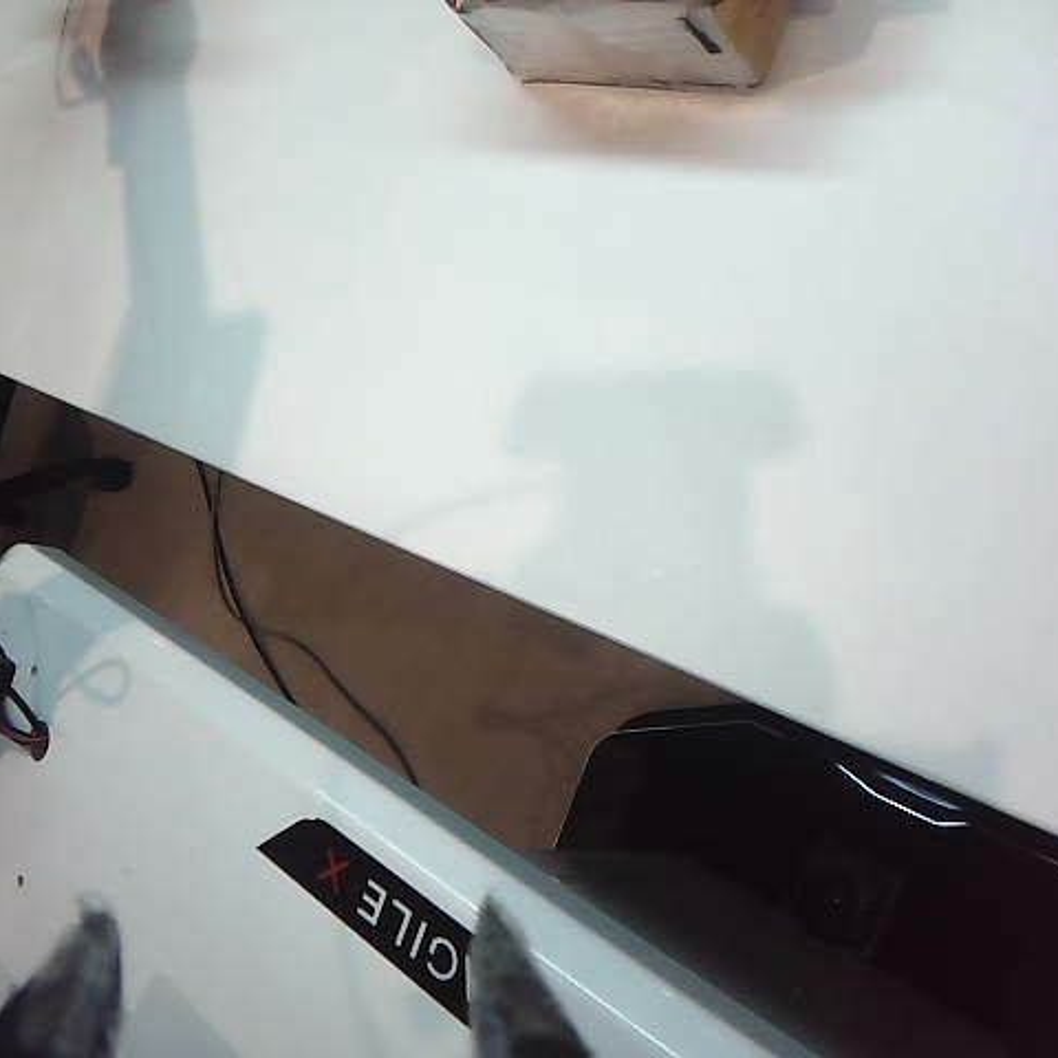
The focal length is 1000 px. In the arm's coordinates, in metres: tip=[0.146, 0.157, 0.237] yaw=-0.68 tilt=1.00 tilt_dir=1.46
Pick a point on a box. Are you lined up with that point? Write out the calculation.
Box: at (587, 42)
Spot straight below the gripper: (914, 835)
Error right in the picture ≈ -0.063 m
Error up in the picture ≈ 0.241 m
Picture right, in the arm's axes = (cos(yaw), sin(yaw)) = (cos(-0.68), sin(-0.68)) = (0.778, -0.629)
Picture up, in the arm's axes = (-sin(yaw), cos(yaw)) = (0.629, 0.778)
Move = error right × picture right + error up × picture up = -0.063 × (0.778, -0.629) + 0.241 × (0.629, 0.778) = (0.103, 0.227) m
Target = tip + move = (0.146, 0.157) + (0.103, 0.227) = (0.249, 0.384) m
Distance to move = √(0.103² + 0.227²) = 0.249 m
Lined up (within 0.02 m)? 0.249 ≥ 0.02, so no
